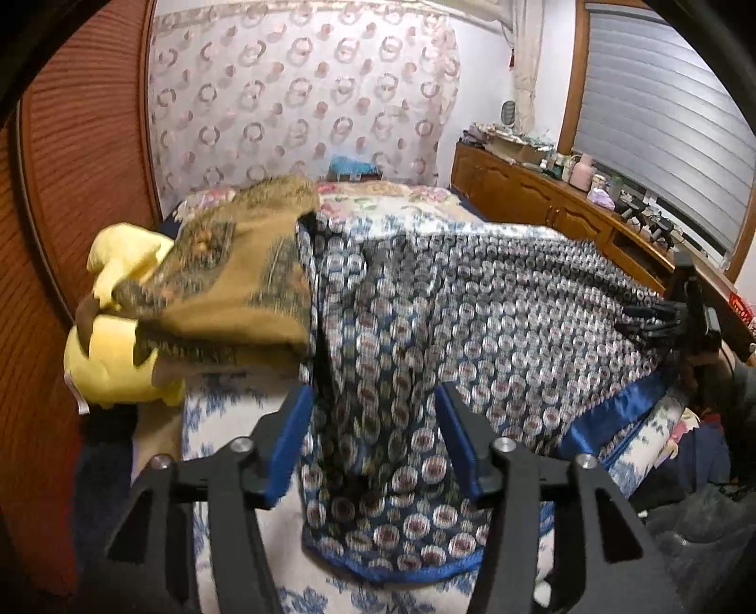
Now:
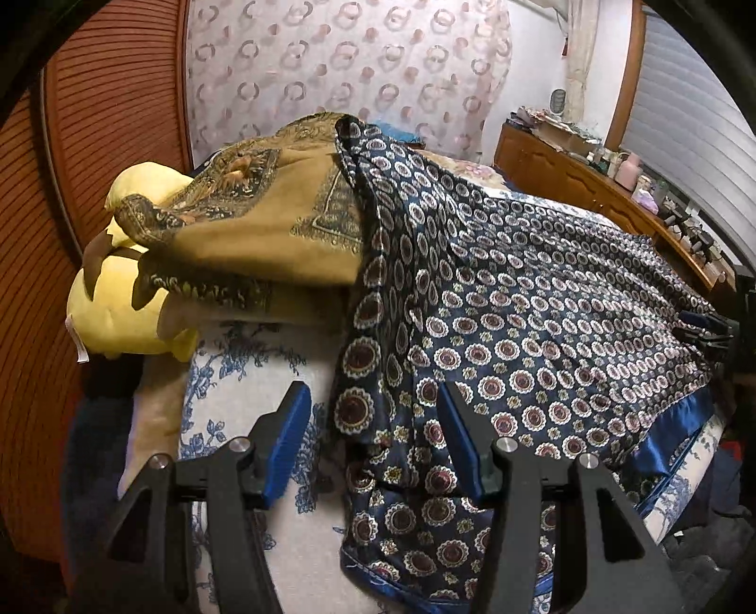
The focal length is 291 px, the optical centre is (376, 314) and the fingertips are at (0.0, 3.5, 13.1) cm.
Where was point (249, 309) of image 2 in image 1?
[221, 363]
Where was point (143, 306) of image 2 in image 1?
[141, 363]
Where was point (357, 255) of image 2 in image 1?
[293, 318]
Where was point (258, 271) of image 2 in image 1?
[223, 338]
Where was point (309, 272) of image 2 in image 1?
[258, 335]
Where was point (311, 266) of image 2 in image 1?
[259, 330]
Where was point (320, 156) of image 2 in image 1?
[267, 226]
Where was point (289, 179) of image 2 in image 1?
[243, 251]
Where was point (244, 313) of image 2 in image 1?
[218, 367]
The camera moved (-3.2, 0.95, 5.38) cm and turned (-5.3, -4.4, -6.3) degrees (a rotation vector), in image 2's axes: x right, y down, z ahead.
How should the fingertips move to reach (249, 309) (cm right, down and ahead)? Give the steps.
In image 1: (221, 363)
Lens distortion: too large to triangulate
Estimated depth ≈ 15.2 cm
Right of the camera ≈ -7.1 cm
Down from the camera ≈ -0.3 cm
From the fingertips = (right, down, depth) − fingertips = (-7.1, -0.3, 15.2) − (0.0, 3.5, 13.1) = (-7.1, -3.8, 2.1) cm
Between the fingers? no
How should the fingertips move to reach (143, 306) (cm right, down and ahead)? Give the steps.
In image 1: (141, 363)
Lens distortion: too large to triangulate
Estimated depth ≈ 14.5 cm
Right of the camera ≈ -15.2 cm
Down from the camera ≈ -0.5 cm
From the fingertips = (right, down, depth) − fingertips = (-15.2, -0.5, 14.5) − (0.0, 3.5, 13.1) = (-15.2, -4.0, 1.4) cm
Between the fingers? no
